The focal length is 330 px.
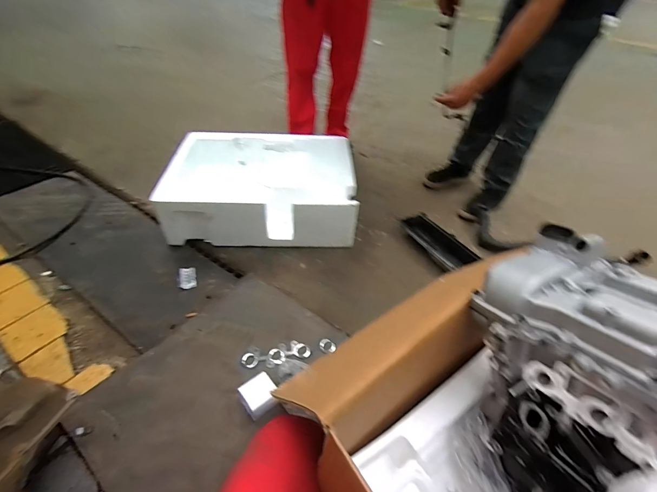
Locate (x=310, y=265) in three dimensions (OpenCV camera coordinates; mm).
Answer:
(-66, 74, 1245)

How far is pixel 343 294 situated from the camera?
1.178 metres

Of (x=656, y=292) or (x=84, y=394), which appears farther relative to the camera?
(x=84, y=394)

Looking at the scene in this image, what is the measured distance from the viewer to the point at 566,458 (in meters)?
0.541

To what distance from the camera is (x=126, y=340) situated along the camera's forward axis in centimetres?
109.5

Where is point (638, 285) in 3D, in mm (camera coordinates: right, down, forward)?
(435, 56, 468)

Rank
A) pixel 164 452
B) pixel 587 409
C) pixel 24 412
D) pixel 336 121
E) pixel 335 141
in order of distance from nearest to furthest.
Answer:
1. pixel 587 409
2. pixel 24 412
3. pixel 164 452
4. pixel 335 141
5. pixel 336 121

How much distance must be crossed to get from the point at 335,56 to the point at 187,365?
1.481 m

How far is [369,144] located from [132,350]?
1584 mm

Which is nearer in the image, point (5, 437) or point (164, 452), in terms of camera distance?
point (5, 437)

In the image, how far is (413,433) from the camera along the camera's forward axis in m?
0.627

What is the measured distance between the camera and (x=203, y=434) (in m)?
0.797

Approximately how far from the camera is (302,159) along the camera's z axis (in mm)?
1464

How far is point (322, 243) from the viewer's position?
4.233ft

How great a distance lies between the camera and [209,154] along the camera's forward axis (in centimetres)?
143.4

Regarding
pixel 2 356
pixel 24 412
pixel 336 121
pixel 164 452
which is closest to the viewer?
pixel 24 412

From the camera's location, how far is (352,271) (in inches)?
48.88

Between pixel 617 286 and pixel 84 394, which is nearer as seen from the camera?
pixel 617 286

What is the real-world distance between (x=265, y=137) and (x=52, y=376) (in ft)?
3.709

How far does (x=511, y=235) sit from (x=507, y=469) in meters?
1.122

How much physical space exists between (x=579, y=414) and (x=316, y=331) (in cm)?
67.7

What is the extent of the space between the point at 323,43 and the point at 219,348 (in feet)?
4.587

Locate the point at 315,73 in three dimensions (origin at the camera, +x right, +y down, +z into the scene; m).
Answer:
(-0.065, -0.846, 1.637)
